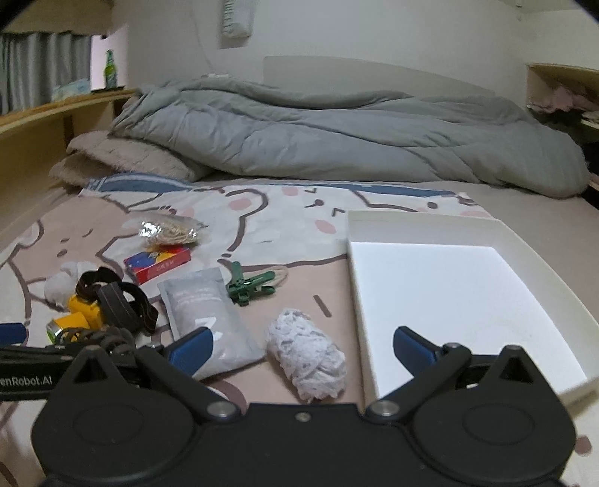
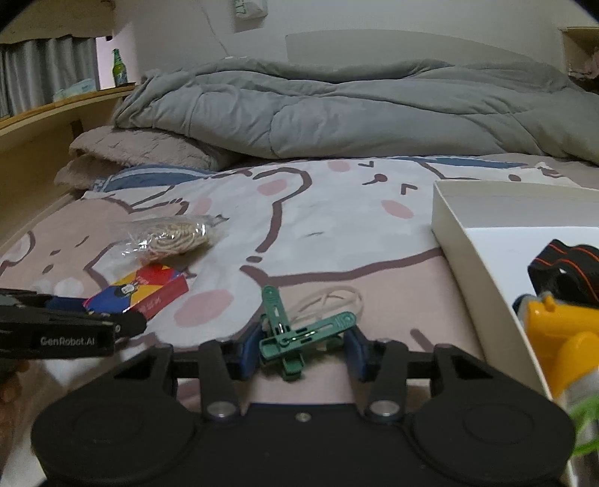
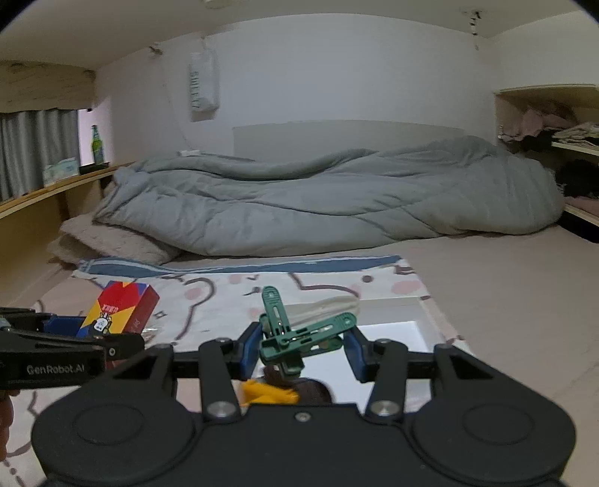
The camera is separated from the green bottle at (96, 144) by 1.056 m.
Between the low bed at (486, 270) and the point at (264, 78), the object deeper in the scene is the point at (264, 78).
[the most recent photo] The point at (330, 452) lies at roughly 0.044 m from the camera.
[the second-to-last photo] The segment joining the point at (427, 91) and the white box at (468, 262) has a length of 0.602 m.
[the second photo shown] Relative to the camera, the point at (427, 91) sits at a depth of 0.544 m.
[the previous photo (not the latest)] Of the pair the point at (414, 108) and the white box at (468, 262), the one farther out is the point at (414, 108).
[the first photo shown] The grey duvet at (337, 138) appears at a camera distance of 0.712 m.
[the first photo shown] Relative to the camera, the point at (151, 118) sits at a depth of 0.591 m.
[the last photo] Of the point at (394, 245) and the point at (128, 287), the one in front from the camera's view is the point at (128, 287).
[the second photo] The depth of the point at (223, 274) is 0.231 m.
